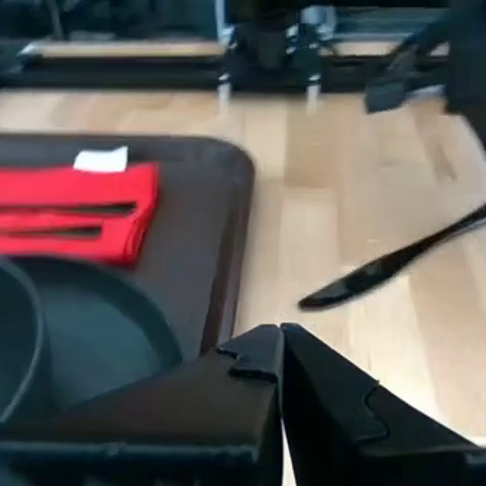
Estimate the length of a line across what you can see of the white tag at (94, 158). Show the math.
Physical size: about 5.0 cm
Edge pixels: (75, 158), (126, 158)
Size in pixels = 126 - 75 = 51 px
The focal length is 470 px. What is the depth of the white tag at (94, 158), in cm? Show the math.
Distance from the camera = focal length * physical size / size in pixels = 470 * 5.0 / 51 = 46.1 cm
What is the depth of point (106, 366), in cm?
27.9
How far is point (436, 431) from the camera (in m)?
0.060
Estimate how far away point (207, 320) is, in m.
0.316
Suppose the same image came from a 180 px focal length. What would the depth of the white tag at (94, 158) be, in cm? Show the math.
Distance from the camera = focal length * physical size / size in pixels = 180 * 5.0 / 51 = 17.6 cm
